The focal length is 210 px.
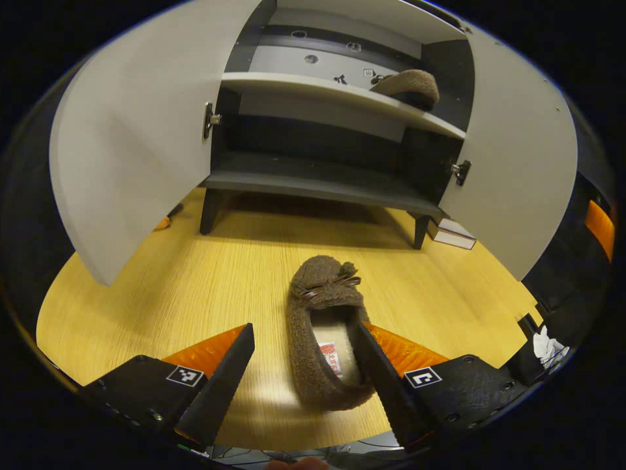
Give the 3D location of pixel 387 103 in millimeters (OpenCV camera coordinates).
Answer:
(121, -244, 261)

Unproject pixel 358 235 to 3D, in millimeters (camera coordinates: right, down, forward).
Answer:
(102, 2, 460)

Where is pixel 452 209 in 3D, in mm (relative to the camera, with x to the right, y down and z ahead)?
(276, -59, 345)

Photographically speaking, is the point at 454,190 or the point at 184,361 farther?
the point at 454,190

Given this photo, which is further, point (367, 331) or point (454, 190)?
point (454, 190)

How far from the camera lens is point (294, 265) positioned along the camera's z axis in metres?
0.346

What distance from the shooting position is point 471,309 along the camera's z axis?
306 mm

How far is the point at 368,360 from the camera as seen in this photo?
4.22 inches

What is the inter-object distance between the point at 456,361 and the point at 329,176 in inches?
16.28

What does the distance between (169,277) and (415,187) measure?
574mm

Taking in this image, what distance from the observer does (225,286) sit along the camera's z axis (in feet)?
0.915

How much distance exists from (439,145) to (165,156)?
0.501 meters

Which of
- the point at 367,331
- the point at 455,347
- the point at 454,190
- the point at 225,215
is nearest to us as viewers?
the point at 367,331

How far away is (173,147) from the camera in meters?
0.176

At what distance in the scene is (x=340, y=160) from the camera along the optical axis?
0.589 meters

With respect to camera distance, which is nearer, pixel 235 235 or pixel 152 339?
pixel 152 339

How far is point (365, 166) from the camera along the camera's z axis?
0.598 metres

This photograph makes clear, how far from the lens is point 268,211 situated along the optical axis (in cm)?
47.7

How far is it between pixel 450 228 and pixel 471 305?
261mm

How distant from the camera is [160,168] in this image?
162mm

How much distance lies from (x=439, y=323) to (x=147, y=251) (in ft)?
1.757

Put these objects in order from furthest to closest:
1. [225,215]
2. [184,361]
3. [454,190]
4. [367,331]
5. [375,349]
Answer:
[225,215] > [454,190] > [367,331] > [375,349] > [184,361]

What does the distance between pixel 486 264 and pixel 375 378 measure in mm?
611
